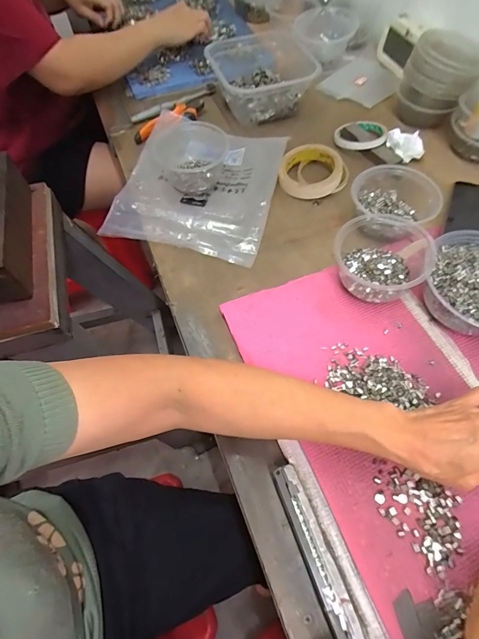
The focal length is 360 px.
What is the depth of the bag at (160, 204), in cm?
56.6
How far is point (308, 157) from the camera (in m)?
0.56
